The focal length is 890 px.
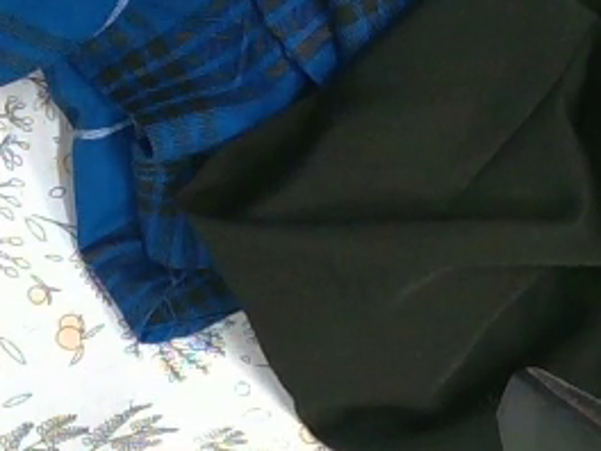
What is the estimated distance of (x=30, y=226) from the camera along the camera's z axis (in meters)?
0.336

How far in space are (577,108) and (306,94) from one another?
0.324ft

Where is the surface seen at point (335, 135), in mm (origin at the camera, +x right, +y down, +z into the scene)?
(11, -29, 294)

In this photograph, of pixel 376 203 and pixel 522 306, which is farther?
pixel 522 306

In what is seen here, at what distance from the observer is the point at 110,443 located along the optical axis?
322 mm

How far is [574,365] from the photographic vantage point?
32.5 centimetres

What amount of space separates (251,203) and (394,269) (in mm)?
53

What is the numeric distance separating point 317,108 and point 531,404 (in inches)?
6.89

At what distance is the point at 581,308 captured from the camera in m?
0.331

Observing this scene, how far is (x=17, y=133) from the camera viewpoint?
345 mm

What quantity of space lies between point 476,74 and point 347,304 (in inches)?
3.48

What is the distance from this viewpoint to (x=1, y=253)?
33.0 centimetres

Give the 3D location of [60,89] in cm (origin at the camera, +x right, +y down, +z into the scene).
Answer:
(-8.9, -5.0, 32.5)

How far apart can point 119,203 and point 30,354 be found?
6.5 cm

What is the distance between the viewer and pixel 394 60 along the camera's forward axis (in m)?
0.296

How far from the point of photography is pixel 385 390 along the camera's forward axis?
313 millimetres

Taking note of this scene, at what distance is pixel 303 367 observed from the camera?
1.025 feet

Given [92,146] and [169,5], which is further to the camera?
[92,146]

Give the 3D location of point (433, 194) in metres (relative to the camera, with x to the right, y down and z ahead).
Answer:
(0.044, -0.010, 0.298)

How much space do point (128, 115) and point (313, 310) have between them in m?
0.092
